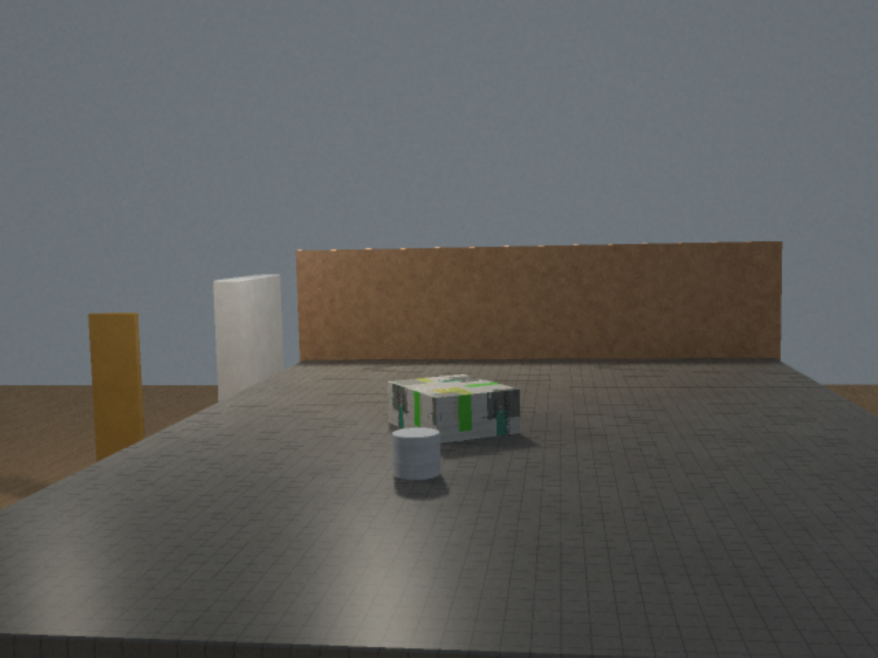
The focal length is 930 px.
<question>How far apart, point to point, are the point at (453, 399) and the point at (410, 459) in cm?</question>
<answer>20.4</answer>
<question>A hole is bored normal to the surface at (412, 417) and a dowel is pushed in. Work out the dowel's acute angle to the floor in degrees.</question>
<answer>0</answer>
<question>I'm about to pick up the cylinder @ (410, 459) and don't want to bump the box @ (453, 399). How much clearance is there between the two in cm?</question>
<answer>13.0</answer>
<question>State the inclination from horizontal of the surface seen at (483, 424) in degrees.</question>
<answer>90</answer>
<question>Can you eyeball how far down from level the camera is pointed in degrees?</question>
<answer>6</answer>
